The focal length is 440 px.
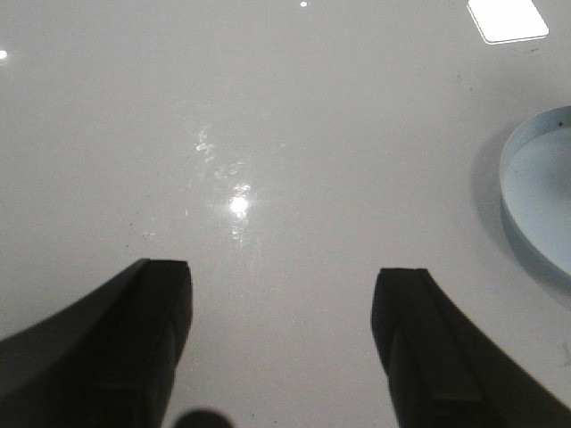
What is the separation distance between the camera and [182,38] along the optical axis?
498 mm

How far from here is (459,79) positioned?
0.448 meters

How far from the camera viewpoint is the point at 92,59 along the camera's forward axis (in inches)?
19.19

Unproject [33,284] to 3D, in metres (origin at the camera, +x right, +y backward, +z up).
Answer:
(-0.203, -0.354, -0.073)

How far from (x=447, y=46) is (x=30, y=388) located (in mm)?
496

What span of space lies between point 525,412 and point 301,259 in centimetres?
29.0

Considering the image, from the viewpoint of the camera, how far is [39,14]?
0.531 m

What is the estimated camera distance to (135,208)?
0.387m

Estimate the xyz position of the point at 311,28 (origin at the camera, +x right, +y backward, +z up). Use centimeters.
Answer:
(2.9, -49.8, 18.7)

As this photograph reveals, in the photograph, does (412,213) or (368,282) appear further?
(412,213)

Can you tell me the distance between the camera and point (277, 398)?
304 millimetres

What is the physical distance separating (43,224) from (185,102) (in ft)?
0.572

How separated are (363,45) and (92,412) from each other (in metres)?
0.469

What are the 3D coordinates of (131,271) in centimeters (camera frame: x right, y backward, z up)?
(-3.6, -10.3, -1.8)

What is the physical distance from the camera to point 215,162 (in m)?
0.408

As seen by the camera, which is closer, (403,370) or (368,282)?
(403,370)

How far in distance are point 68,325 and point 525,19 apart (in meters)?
0.555

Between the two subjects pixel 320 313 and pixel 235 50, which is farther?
pixel 235 50

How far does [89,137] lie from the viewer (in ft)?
1.412

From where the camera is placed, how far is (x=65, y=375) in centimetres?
6.9

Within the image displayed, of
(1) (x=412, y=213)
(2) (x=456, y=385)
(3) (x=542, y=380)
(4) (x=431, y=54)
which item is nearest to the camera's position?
(2) (x=456, y=385)

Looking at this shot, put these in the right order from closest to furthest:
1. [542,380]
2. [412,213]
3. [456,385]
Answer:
[456,385] → [542,380] → [412,213]

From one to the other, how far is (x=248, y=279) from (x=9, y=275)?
0.195 m
